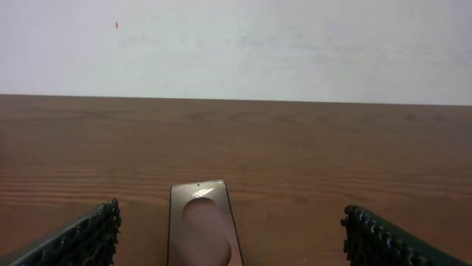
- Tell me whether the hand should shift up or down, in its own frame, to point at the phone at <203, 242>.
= down
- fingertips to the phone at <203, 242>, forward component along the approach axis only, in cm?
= 11.0
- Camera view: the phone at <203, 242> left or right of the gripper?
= left
